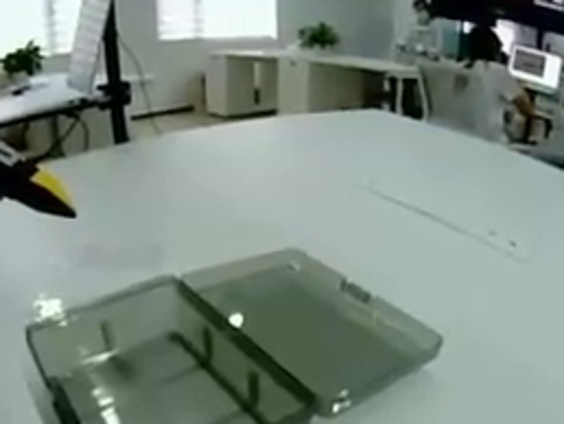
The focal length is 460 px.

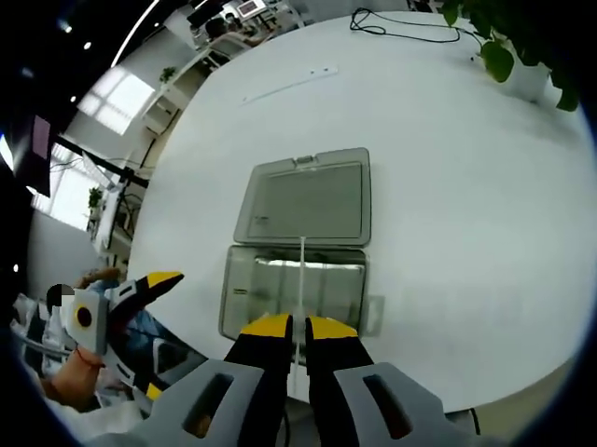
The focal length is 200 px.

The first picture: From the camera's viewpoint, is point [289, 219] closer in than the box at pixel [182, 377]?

No.

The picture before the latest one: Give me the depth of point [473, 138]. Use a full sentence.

Relative to the camera, point [473, 138] sits at a depth of 112.3 cm.

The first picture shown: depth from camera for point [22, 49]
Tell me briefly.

The distance from the camera to point [22, 49] is 286.3 cm.

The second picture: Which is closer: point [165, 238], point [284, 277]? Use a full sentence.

Comparing point [165, 238] and point [284, 277], the smaller distance from the camera belongs to point [284, 277].

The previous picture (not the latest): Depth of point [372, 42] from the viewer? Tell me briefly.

The depth of point [372, 42] is 639.7 cm.

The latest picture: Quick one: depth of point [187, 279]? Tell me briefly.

Along the camera's viewing axis, point [187, 279] is 32.1 cm out.

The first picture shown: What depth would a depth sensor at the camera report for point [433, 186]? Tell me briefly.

The scene depth at point [433, 186] is 69.5 cm.

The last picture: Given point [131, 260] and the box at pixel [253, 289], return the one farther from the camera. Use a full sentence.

Measured from the camera, the farther of point [131, 260] and the box at pixel [253, 289] is point [131, 260].

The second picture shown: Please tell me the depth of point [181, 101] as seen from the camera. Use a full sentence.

The estimated depth of point [181, 101] from the camera is 265.6 cm.

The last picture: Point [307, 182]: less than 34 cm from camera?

Yes.

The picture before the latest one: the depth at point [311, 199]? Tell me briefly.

The range from the camera to point [311, 199] is 60.5 cm.

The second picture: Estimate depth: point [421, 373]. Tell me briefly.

Looking through the camera, point [421, 373] is about 13.2 cm away.

